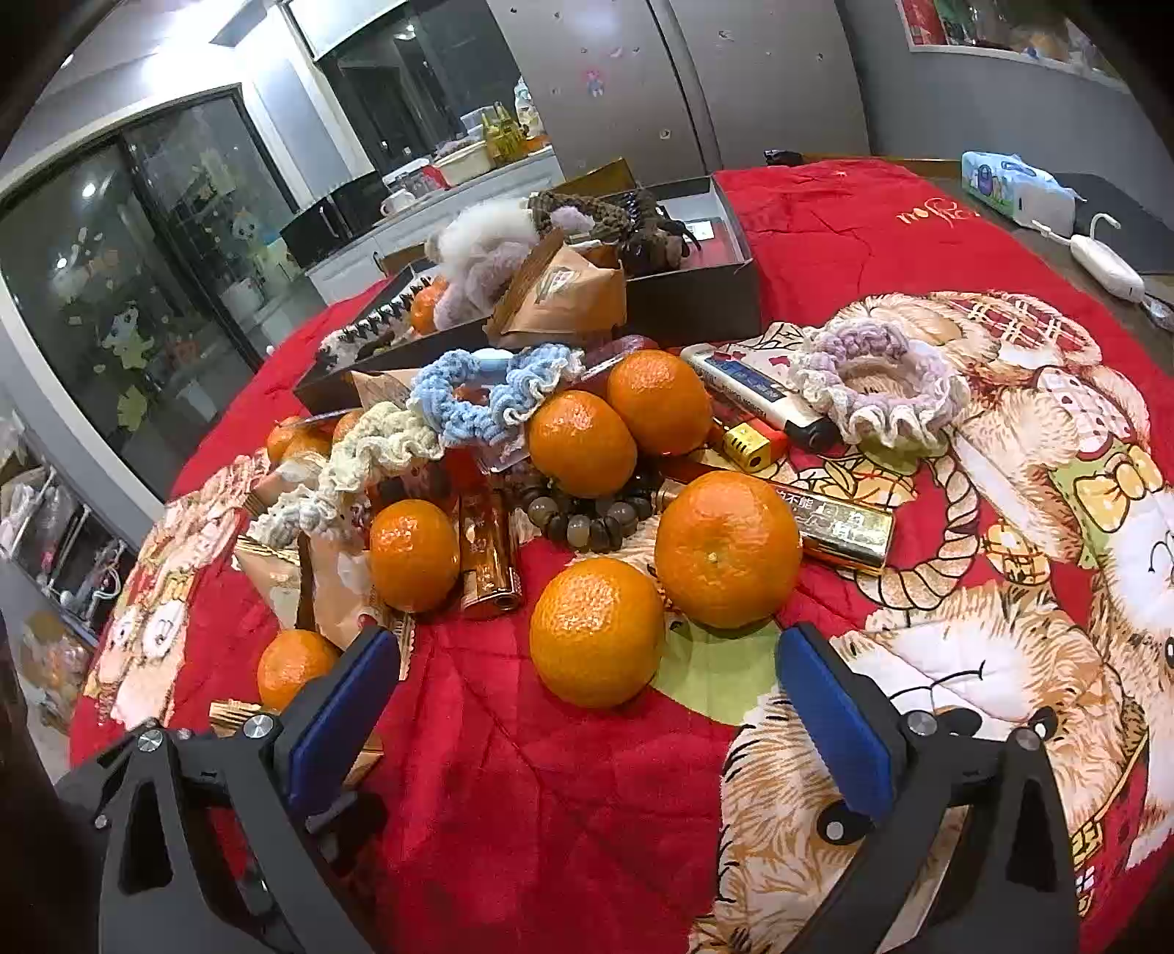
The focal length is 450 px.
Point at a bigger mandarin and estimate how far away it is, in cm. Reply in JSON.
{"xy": [727, 538], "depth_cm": 10.3}
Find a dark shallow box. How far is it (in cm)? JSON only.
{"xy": [706, 299], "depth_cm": 18.9}
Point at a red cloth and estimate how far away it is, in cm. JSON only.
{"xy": [544, 823], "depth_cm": 9.7}
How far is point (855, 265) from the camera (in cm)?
21.8
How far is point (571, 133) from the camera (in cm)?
93.0
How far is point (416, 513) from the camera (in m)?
0.146
